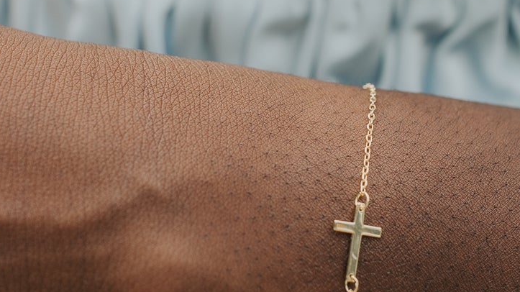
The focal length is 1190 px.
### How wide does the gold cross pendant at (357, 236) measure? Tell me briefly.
My estimate is 0.7 cm.

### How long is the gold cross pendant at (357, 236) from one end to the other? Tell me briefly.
1.3 cm, roughly.

